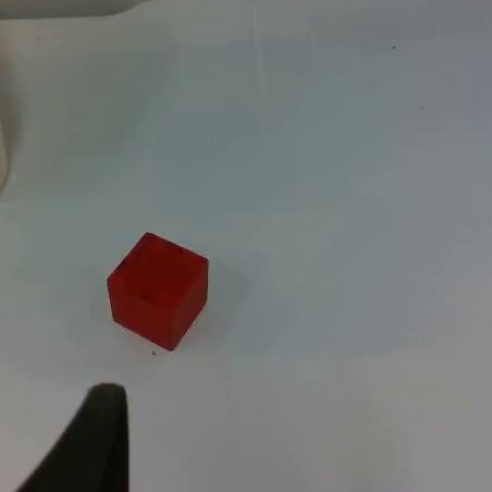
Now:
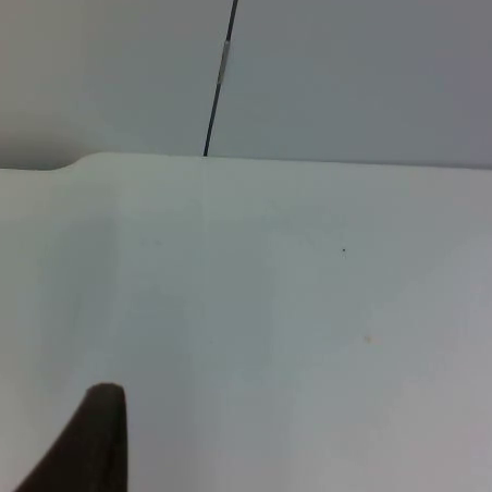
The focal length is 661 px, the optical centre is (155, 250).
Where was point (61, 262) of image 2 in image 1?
[124, 77]
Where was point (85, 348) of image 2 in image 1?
[151, 133]
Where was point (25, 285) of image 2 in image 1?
[93, 95]
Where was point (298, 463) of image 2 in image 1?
[360, 197]
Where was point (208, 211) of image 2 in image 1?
[259, 33]
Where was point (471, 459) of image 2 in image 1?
out of view
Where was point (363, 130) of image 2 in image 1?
out of view
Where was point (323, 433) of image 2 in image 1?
[383, 176]
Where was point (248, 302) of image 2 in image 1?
[302, 91]
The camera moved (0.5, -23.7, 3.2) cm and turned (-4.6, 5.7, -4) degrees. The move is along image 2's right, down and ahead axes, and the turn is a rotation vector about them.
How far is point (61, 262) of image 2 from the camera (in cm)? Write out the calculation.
Same point in image 1: (124, 77)
Lens distortion: small
Without the rotation = (124, 77) rotated by (4.6, -5.7, 4) degrees = (70, 13)
Disparity in y = 13 - 262 = -249 px
Pixels from centre = 13 - 250 = -237 px
Depth = (focal length * move down - pixels from centre * move ahead) / disparity = (661 * (-23.7) - (-237) * 3.2) / (-249) = (-15665.7 - (-758.4)) / (-249) = -14907.3 / (-249) = 59.9 cm
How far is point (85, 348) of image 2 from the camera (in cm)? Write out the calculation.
Same point in image 1: (151, 133)
Lens distortion: small
Without the rotation = (151, 133) rotated by (4.6, -5.7, 4) degrees = (95, 74)
Disparity in y = 74 - 348 = -274 px
Pixels from centre = 74 - 250 = -176 px
Depth = (focal length * move down - pixels from centre * move ahead) / disparity = (661 * (-23.7) - (-176) * 3.2) / (-274) = (-15665.7 - (-563.2)) / (-274) = -15102.5 / (-274) = 55.1 cm
